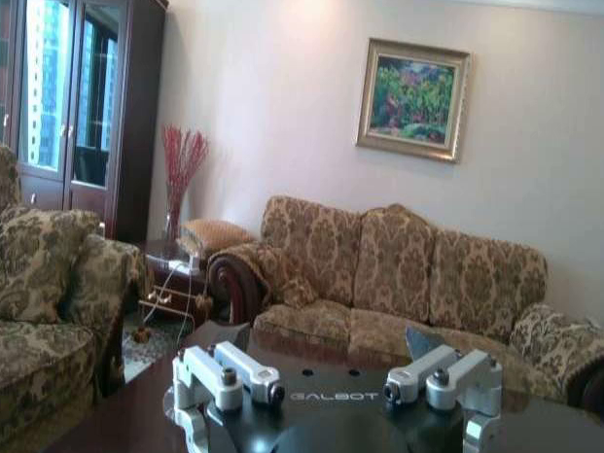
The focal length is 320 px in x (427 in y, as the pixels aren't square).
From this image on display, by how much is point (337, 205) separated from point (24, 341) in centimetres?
200.6

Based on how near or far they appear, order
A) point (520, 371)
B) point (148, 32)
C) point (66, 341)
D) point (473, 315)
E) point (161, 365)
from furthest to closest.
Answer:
point (148, 32)
point (473, 315)
point (520, 371)
point (66, 341)
point (161, 365)

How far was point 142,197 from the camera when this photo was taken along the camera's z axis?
276.3cm

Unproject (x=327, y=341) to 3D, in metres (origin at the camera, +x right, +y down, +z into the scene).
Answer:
(0.135, 0.453, 1.651)

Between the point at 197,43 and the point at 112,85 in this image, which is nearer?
the point at 112,85

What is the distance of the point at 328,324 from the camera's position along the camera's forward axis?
1728 millimetres

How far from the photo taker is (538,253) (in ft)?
6.880

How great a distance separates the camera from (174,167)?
8.465 feet

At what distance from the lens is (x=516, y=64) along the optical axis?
92.62 inches

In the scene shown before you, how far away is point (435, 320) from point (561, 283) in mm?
1073

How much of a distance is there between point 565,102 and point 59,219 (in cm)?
320.4

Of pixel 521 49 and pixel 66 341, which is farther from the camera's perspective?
pixel 521 49

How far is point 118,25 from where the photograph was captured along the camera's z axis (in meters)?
2.434

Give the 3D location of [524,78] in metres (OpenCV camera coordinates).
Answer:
(1.688, -0.842, 2.345)

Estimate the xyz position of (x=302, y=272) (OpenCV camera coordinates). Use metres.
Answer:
(0.003, 0.250, 2.285)

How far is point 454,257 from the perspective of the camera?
2.166 m

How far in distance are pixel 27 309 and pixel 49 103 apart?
6.520 feet

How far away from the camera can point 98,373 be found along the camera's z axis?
130.2 centimetres

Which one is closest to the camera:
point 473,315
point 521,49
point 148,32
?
point 473,315

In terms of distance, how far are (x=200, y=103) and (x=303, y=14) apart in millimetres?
1046

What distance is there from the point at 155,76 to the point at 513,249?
117.58 inches

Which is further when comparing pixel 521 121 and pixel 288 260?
pixel 521 121

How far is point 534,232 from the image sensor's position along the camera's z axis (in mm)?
2346
